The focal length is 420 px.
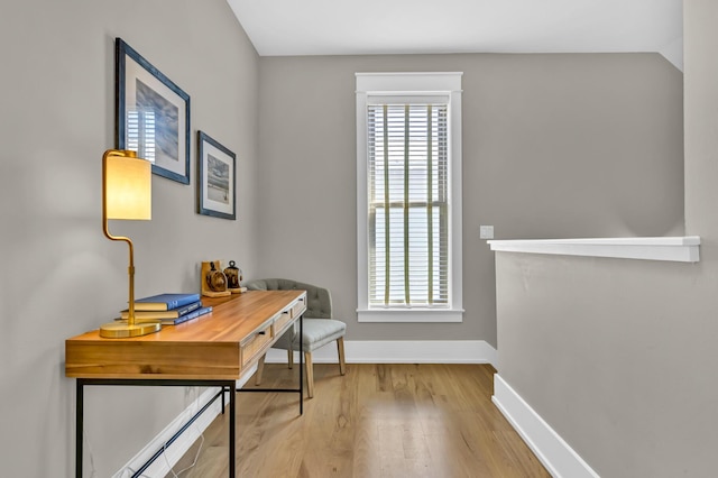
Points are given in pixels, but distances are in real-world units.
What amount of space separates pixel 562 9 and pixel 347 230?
2.35m

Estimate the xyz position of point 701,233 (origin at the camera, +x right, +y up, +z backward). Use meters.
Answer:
(0.94, 0.01, -1.15)

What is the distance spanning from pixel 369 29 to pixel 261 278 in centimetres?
223

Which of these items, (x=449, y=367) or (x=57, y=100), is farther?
(x=449, y=367)

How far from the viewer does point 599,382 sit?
1.60 m

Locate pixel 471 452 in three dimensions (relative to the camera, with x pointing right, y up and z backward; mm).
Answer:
(570, -1081, -2123)

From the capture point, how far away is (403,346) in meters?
3.69

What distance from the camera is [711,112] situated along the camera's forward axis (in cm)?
115

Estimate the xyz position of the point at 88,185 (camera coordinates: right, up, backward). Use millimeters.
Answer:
(-940, 185, -1456)

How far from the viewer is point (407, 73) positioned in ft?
12.1

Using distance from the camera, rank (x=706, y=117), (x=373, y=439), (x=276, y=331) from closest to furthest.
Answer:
1. (x=706, y=117)
2. (x=276, y=331)
3. (x=373, y=439)

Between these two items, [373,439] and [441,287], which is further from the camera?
[441,287]

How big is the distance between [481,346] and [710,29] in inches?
116

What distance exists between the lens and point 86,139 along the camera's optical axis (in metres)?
1.44

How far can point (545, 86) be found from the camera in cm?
372

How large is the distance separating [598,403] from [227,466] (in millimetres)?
1660

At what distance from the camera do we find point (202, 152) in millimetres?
2434

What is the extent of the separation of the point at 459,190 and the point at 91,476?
313 centimetres

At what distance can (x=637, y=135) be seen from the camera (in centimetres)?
369

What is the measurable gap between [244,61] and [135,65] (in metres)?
1.70

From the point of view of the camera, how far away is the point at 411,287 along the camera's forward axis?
147 inches

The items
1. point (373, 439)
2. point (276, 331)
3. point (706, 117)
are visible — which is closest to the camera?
point (706, 117)

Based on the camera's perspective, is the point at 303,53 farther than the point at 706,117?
Yes
